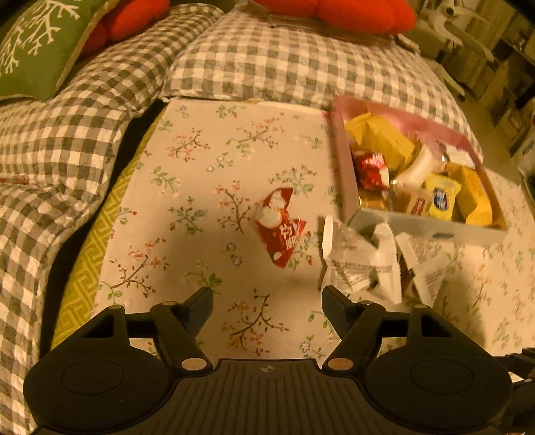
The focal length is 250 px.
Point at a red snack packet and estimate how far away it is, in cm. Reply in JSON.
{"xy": [279, 229], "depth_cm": 21.1}
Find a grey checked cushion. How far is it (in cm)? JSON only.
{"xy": [61, 144], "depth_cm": 20.5}
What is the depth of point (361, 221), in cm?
23.2
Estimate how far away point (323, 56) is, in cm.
30.5
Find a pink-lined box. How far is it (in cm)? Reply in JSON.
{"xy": [431, 230], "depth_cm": 23.2}
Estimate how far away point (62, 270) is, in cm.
19.0
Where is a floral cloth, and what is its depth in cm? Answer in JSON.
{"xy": [207, 188], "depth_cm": 26.0}
